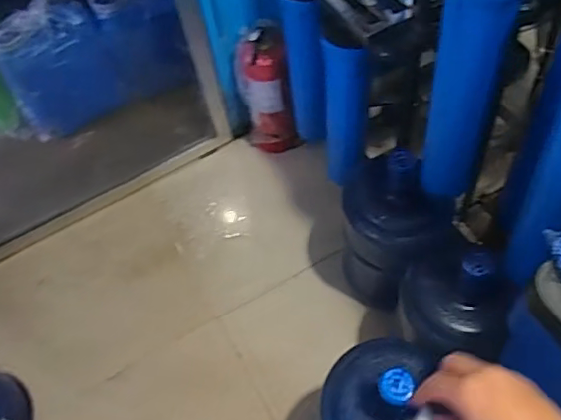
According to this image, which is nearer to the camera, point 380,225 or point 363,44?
point 363,44

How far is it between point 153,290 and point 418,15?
101.8 cm

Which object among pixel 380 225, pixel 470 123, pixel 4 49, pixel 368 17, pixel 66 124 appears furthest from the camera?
pixel 66 124

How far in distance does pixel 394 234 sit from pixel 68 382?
91.6 cm

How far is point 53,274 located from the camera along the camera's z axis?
1.67 meters

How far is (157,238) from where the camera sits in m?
1.72

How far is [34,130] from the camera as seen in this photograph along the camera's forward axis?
207.9 cm

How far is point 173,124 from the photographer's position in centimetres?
211.5

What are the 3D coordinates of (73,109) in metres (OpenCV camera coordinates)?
(-0.741, -0.361, 2.006)

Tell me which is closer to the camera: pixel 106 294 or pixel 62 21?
pixel 106 294

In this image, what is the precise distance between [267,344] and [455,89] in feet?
2.90

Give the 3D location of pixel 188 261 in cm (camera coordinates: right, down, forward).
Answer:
(-26.8, 14.8, 167.0)

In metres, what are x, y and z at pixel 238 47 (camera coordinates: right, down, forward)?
(-0.119, -0.466, 1.576)

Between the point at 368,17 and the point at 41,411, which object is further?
the point at 41,411

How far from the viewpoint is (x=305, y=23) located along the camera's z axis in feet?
4.13

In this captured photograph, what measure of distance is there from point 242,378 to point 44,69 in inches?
46.68

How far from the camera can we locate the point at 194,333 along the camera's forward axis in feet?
5.05

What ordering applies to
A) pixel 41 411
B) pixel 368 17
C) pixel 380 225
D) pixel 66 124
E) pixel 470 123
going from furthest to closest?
pixel 66 124 → pixel 41 411 → pixel 380 225 → pixel 368 17 → pixel 470 123

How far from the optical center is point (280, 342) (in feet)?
4.97

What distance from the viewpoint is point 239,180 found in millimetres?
1808

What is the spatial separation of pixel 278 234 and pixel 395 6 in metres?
0.80

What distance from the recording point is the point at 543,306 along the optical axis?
678 millimetres

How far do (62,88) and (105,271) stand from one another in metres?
0.70
